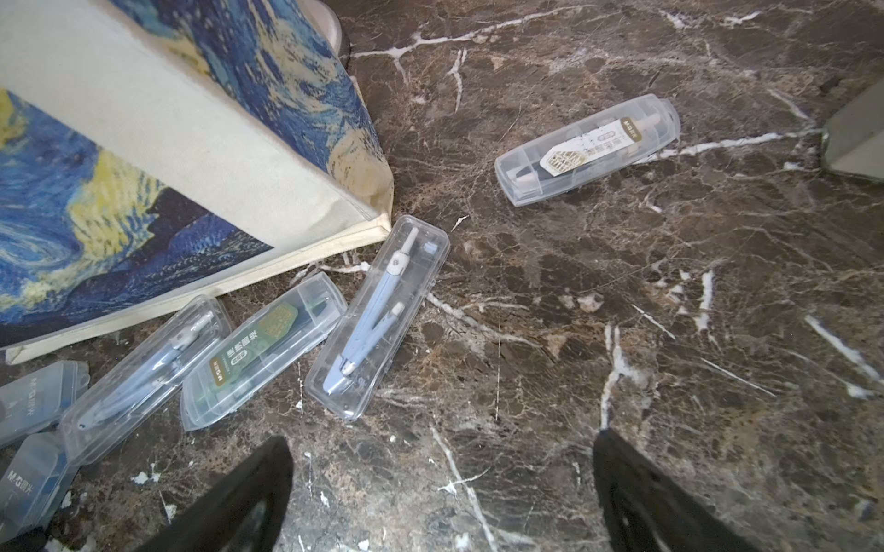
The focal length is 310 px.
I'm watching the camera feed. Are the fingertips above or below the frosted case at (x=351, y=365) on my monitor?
Below

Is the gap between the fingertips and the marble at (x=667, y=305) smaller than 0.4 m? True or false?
True

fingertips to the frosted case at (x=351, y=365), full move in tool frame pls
Left 0.063 m, down 0.060 m and forward 0.102 m

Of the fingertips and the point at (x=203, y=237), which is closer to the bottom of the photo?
The fingertips

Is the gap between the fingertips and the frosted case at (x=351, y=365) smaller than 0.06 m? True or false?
False

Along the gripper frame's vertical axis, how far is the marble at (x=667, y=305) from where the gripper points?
Down 0.020 m

